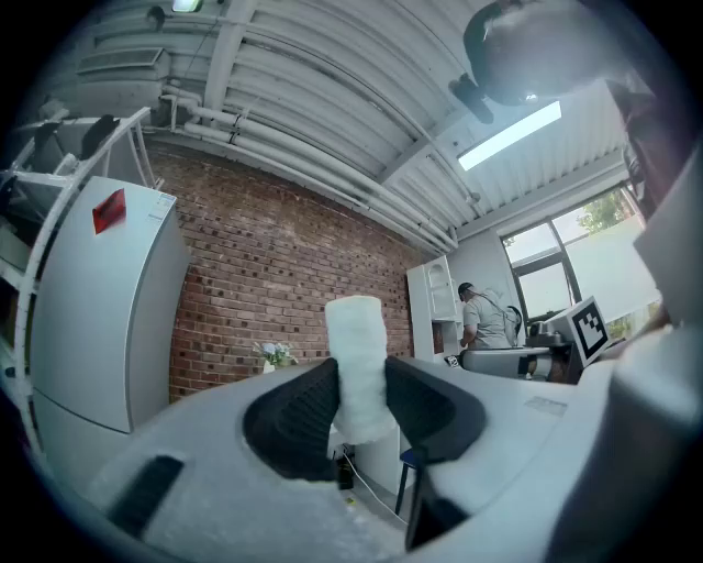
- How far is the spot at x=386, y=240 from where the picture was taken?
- About 2169 mm
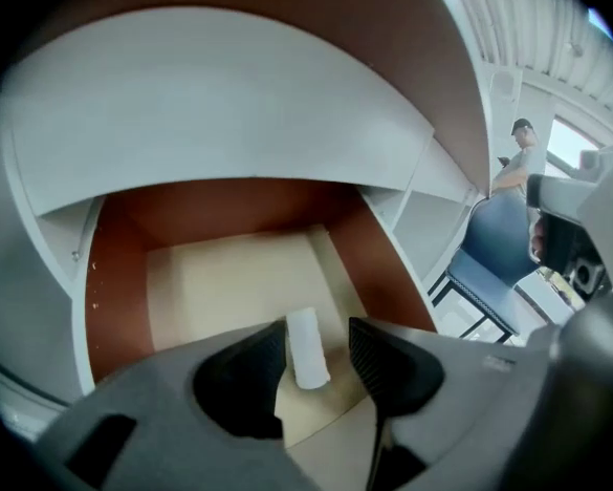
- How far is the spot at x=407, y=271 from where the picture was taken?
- About 157 mm
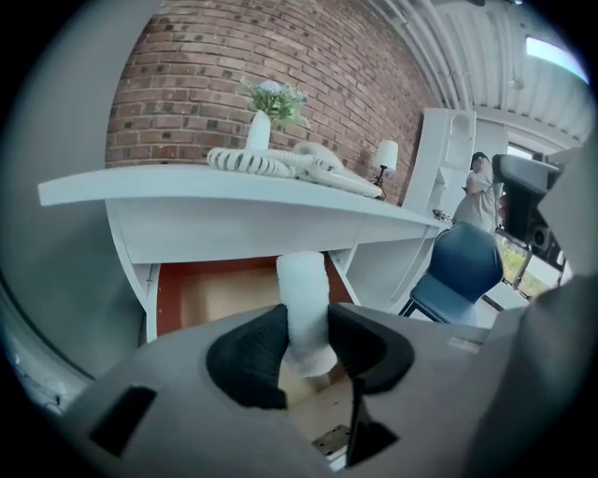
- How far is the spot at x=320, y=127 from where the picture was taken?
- About 643 mm
